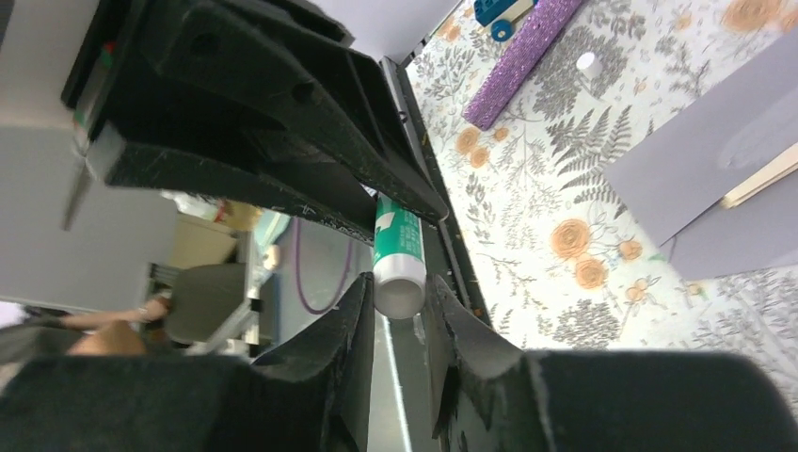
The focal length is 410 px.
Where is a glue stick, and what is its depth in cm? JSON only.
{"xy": [400, 267], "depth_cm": 13.4}
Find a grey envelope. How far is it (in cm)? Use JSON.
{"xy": [672, 179], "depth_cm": 33.9}
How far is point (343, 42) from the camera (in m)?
0.176
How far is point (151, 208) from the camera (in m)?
2.311
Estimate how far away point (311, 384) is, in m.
0.042
